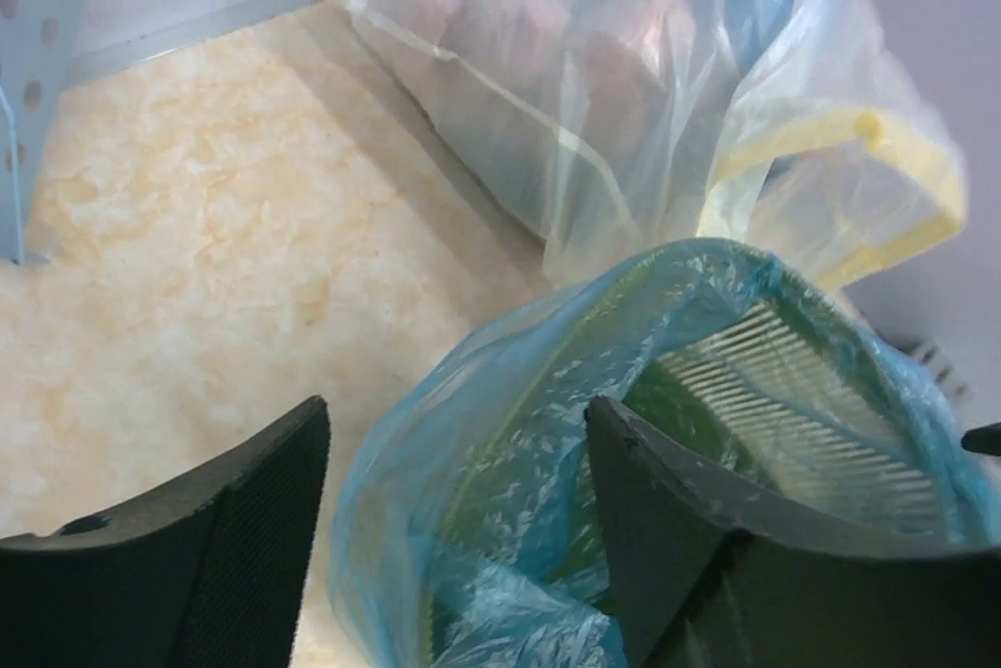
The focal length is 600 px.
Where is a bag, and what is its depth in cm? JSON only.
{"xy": [655, 121], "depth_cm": 41.3}
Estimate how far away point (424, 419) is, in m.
0.217
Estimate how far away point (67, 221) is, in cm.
44.6
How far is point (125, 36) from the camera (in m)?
0.497
